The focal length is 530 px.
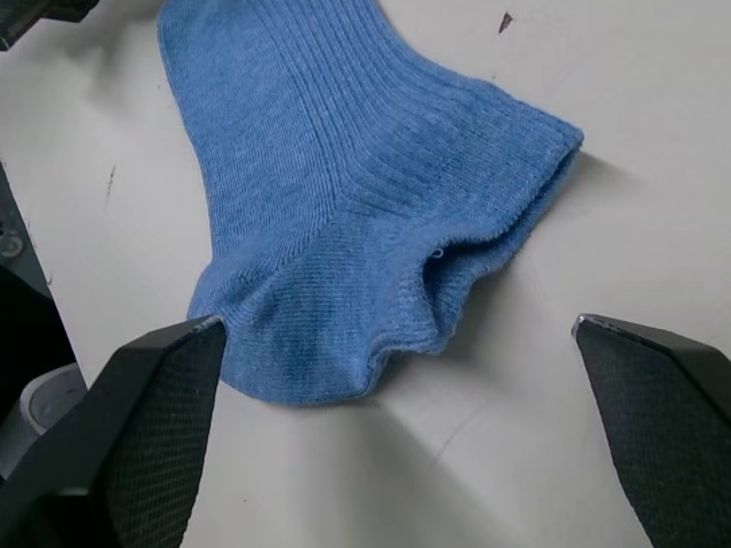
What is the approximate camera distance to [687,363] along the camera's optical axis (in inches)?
2.83

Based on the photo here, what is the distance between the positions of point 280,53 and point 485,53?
70 millimetres

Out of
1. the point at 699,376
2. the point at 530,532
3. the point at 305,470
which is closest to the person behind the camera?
the point at 699,376

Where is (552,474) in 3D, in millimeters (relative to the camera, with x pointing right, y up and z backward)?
(36, -39, -100)

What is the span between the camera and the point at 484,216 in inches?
4.53

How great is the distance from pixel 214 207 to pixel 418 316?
0.294 feet

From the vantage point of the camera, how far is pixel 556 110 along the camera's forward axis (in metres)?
0.12

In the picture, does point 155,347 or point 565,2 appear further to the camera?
point 565,2

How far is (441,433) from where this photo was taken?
0.11 m

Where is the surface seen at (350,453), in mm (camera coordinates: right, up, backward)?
(-4, -41, -118)

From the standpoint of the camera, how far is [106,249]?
0.19 metres

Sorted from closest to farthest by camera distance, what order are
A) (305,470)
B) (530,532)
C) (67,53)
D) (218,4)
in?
(530,532)
(305,470)
(218,4)
(67,53)

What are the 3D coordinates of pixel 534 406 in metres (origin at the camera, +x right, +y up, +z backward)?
(0.034, -0.027, -0.106)

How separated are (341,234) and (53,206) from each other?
149mm

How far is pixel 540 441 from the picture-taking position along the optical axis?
0.339ft

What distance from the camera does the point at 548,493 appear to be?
10.0 cm

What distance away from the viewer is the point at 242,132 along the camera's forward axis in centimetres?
16.9

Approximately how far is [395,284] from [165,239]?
0.10 m

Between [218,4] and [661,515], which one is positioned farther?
[218,4]

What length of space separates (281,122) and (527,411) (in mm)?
110

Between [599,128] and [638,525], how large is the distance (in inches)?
3.24

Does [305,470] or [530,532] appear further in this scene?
[305,470]

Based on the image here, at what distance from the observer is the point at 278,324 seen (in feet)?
0.42
